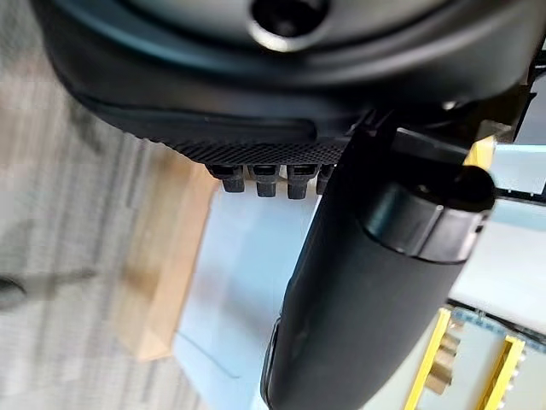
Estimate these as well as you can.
The real-world distance between pixel 142,382 and pixel 26,155 is approximately 715 millimeters.
The real-world distance between pixel 20,150 and pixel 53,225 is approximately 154 millimeters.
The real-world distance between pixel 109,359 and pixel 415,342 is approximately 887 millimeters.
From the camera's viewpoint, the farther of pixel 415,342 and pixel 53,225 is pixel 53,225.
Between pixel 20,150 and pixel 142,382, the one lying at greater depth is pixel 142,382.
Relative to the camera, pixel 109,359 sits at a depth of 706 millimeters.
Pixel 26,155 is at a depth of 471 millimeters.
